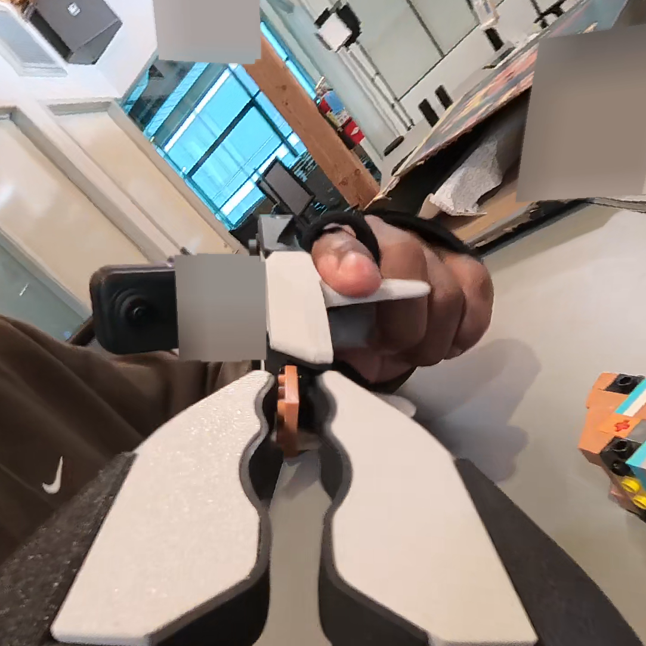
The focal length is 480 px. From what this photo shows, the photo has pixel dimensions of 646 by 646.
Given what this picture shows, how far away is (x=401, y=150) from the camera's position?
99.39 inches

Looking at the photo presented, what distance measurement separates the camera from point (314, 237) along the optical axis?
0.20 metres

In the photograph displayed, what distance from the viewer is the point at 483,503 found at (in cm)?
8.3

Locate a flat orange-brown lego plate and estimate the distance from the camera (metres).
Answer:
[287, 417], 0.120 metres

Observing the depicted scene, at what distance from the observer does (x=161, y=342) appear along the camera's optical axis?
0.829ft

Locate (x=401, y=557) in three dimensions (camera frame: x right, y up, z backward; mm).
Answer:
(12, -37, -70)

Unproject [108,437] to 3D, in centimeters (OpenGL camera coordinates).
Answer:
(-17.1, -9.2, -36.2)

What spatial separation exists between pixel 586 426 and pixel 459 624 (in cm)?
12.3

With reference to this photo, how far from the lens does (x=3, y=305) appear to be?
2.46 metres

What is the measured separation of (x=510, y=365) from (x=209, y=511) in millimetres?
240

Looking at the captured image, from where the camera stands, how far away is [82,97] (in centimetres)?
377.0

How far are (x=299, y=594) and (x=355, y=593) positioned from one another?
207 mm

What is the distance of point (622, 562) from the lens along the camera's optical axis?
0.490ft

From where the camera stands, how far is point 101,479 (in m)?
0.08

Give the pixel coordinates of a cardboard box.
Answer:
(468, 132)
